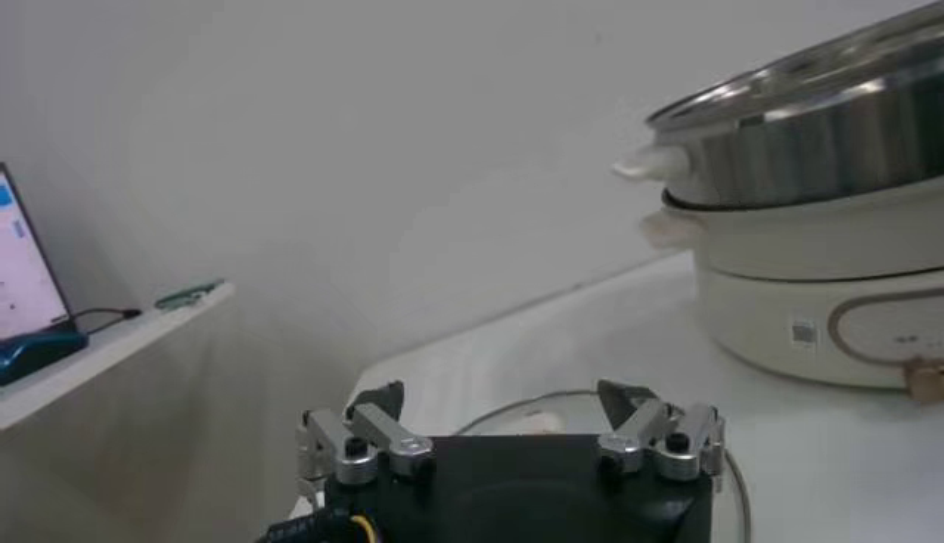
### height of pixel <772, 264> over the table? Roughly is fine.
10 cm

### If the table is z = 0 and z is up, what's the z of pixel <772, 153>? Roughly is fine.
18 cm

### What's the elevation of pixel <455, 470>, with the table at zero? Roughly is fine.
18 cm

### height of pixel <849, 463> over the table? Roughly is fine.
0 cm

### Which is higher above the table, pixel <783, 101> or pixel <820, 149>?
pixel <783, 101>

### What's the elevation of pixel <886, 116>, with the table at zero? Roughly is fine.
19 cm

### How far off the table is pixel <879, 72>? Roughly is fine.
21 cm

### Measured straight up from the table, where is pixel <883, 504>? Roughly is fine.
0 cm

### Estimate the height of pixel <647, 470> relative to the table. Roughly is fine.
16 cm

